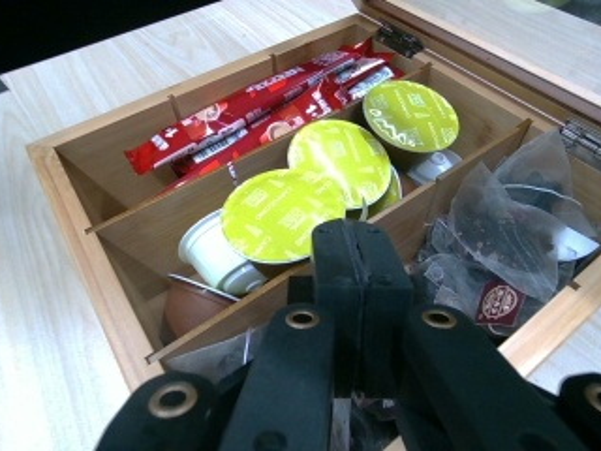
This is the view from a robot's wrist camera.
> Can you tell how far the box is from the camera, in cm?
18.3 cm.
> Does the maroon tag stretch wider than 3 cm? (yes/no)
No.
> What's the distance to the maroon tag from the camera position, in cm?
16.6 cm.
> How far would I have to move to get from the box near (126, 220) to the maroon tag near (502, 297) in a straight line, in cm?
16.5 cm.
